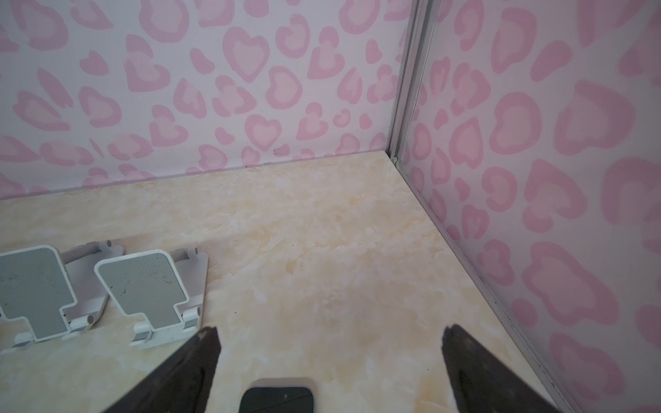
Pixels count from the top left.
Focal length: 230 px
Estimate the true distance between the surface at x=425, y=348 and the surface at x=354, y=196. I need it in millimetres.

Approximately 244 millimeters.

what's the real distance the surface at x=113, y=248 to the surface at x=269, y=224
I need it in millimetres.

Approximately 220 millimeters.

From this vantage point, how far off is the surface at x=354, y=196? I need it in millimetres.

Approximately 429 millimeters.

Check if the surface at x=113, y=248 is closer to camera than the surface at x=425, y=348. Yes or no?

No.

